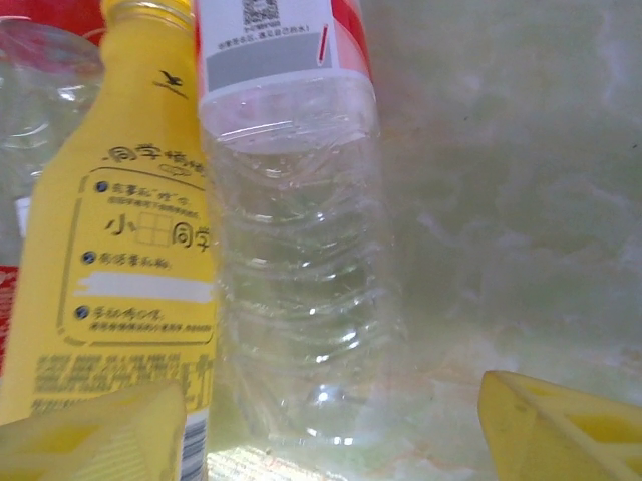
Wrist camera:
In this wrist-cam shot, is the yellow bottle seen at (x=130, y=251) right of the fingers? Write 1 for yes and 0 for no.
0

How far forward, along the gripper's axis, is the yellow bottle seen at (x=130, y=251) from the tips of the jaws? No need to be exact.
The yellow bottle seen at (x=130, y=251): 4 cm.

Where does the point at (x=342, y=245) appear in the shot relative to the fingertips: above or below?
The point at (x=342, y=245) appears above the fingertips in the shot.

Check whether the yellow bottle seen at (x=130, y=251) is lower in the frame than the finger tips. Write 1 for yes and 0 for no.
0.

